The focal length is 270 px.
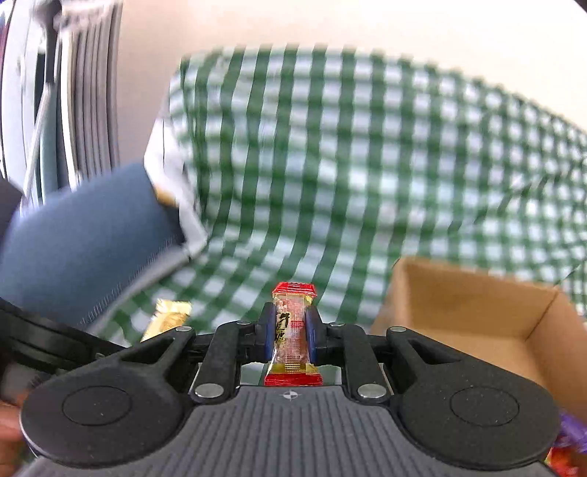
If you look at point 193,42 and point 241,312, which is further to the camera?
point 193,42

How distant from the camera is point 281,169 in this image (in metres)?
0.493

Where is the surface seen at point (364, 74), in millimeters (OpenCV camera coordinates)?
(142, -326, 465)

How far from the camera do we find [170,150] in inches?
17.75

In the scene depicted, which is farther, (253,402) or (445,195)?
(445,195)

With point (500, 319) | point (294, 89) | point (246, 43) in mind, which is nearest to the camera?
point (500, 319)

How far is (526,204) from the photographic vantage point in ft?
1.449

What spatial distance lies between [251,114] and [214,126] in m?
0.077

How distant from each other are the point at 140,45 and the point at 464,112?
3.063ft

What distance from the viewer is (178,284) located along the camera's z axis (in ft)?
1.332

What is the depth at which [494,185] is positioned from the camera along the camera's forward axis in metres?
0.454

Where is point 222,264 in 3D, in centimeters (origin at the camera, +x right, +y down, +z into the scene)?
(-12.1, 4.3, 45.5)

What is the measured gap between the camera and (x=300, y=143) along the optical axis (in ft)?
1.545

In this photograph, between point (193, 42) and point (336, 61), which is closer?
point (336, 61)

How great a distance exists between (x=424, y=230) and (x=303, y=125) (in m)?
0.307

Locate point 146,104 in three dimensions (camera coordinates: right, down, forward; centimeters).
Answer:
(-46.7, -42.9, 71.0)

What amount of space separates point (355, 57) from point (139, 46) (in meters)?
0.690

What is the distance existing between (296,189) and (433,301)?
1.015 ft

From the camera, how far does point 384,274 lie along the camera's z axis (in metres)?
0.467

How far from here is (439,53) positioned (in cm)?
50.3

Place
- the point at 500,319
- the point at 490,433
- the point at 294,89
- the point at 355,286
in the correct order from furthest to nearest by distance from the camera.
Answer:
the point at 294,89 > the point at 355,286 > the point at 500,319 > the point at 490,433

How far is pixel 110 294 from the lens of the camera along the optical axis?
317 millimetres

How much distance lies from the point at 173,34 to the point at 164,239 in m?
0.648
